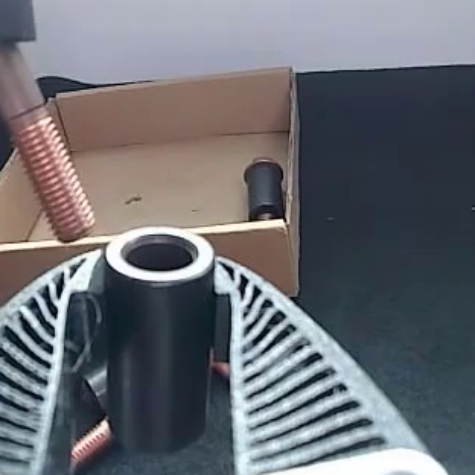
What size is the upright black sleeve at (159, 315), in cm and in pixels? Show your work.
Real span ≈ 4.1 cm
Edges: (159, 229), (159, 452)
Span in pixels = 452 - 229 = 223 px
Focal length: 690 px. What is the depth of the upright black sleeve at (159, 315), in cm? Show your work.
Distance = focal length * real span / span in pixels = 690 * 4.1 / 223 = 12.7 cm
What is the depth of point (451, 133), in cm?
39.6
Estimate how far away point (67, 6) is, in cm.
52.2
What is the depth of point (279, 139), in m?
0.42
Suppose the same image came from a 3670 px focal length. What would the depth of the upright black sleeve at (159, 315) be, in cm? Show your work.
Distance = focal length * real span / span in pixels = 3670 * 4.1 / 223 = 67.5 cm
